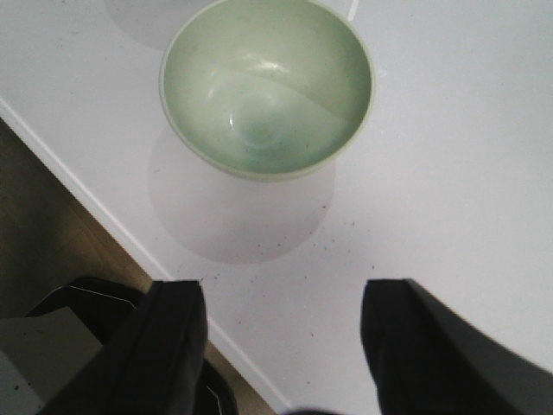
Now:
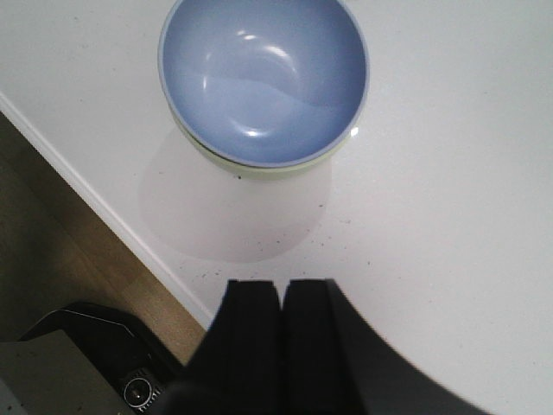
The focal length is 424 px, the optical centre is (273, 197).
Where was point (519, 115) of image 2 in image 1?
[537, 107]
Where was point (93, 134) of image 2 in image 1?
[86, 129]
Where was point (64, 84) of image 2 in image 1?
[54, 74]
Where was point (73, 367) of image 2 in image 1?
[79, 343]
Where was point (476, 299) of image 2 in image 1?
[483, 306]
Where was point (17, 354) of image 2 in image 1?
[24, 332]
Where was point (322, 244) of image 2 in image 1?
[325, 247]
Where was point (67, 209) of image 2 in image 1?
hidden
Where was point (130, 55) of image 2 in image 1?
[122, 42]
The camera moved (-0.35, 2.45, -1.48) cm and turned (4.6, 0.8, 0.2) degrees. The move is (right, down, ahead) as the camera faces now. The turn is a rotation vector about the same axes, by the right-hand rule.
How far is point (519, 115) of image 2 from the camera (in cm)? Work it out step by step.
Match in image 1: (537, 107)
Lens distortion: small
Corrected for the turn = (537, 107) rotated by (-4.6, -0.8, -0.2) degrees = (525, 142)
Disparity in y = 142 − 115 = 27 px
Pixels from centre = 142 − 197 = -55 px
Depth = (focal length × move down − pixels from centre × move ahead) / disparity = (424 × 2.45 − (-55) × (-1.48)) / 27 = (1038.8 − 81.4) / 27 = 957.4 / 27 = 35.5 cm
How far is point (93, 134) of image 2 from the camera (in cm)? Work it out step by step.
Match in image 1: (86, 129)
Lens distortion: small
Corrected for the turn = (86, 129) rotated by (-4.6, -0.8, -0.2) degrees = (81, 164)
Disparity in y = 164 − 134 = 30 px
Pixels from centre = 164 − 197 = -33 px
Depth = (focal length × move down − pixels from centre × move ahead) / disparity = (424 × 2.45 − (-33) × (-1.48)) / 30 = (1038.8 − 48.84) / 30 = 989.96 / 30 = 33.0 cm
